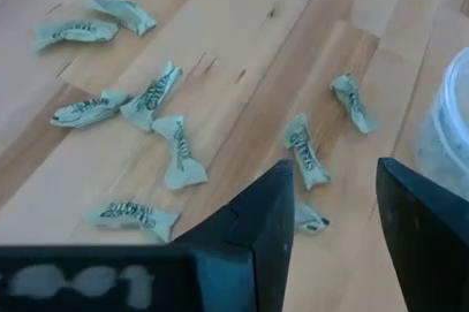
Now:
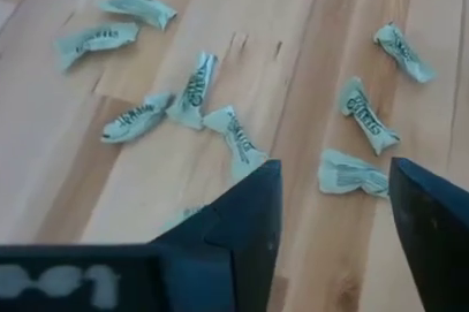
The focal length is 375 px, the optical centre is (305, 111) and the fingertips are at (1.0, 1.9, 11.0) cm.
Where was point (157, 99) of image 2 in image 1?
[114, 95]
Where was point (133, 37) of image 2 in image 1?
[109, 36]
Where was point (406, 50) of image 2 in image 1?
[355, 100]
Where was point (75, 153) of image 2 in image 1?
[21, 129]
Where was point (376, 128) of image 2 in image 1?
[310, 164]
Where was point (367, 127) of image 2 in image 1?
[302, 161]
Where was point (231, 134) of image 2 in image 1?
[175, 141]
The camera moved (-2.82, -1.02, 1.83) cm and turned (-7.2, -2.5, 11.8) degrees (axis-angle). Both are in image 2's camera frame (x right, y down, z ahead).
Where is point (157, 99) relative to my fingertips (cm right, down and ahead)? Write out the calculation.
Same point in image 1: (114, 95)
Lens distortion: small
Without the rotation = (114, 95) rotated by (7.2, 2.5, -11.8) degrees = (129, 86)
Parallax in x = 129 - 157 = -28 px
Pixels from centre = 129 - 305 = -176 px
Depth = (focal length × move right - pixels from centre × move ahead) / parallax = (375 × (-2.82) - (-176) × 1.83) / (-28) = (-1057.5 - (-322.08)) / (-28) = -735.42 / (-28) = 26.3 cm
Right of the camera = (x - centre x) × depth / focal length = (157 - 305) × 26.3 / 375 = -10.4 cm
Down from the camera = (y - centre y) × depth / focal length = (99 - 111) × 26.3 / 375 = -0.8 cm
From the fingertips = (right, down, depth) - fingertips = (-10.4, -0.8, 26.3) - (1.0, 1.9, 11.0) = (-11.4, -2.7, 15.3) cm
Between the fingers? no
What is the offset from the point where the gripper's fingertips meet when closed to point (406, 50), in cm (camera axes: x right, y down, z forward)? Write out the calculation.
Same point in image 1: (355, 100)
Lens distortion: small
Without the rotation = (355, 100) rotated by (7.2, 2.5, -11.8) degrees = (364, 41)
Parallax in x = 364 - 406 = -42 px
Pixels from centre = 364 - 305 = 59 px
Depth = (focal length × move right - pixels from centre × move ahead) / parallax = (375 × (-2.82) - 59 × 1.83) / (-42) = (-1057.5 - 107.97) / (-42) = -1165.47 / (-42) = 27.7 cm
Right of the camera = (x - centre x) × depth / focal length = (406 - 305) × 27.7 / 375 = 7.5 cm
Down from the camera = (y - centre y) × depth / focal length = (50 - 111) × 27.7 / 375 = -4.5 cm
From the fingertips = (right, down, depth) - fingertips = (7.5, -4.5, 27.7) - (1.0, 1.9, 11.0) = (6.5, -6.4, 16.7) cm
Between the fingers? no
